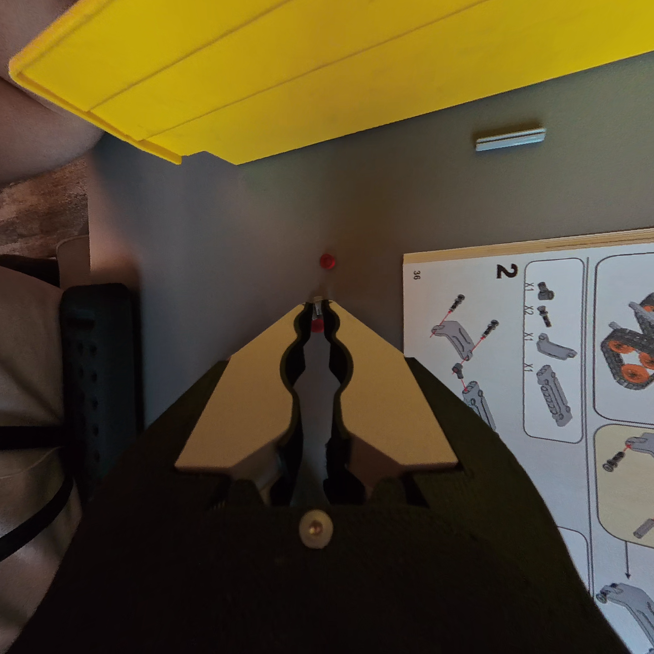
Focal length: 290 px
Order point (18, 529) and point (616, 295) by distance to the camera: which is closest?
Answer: Point (616, 295) is in front.
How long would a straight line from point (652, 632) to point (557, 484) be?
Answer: Around 4.6 centimetres.
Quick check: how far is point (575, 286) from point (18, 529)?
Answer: Around 34.1 centimetres.
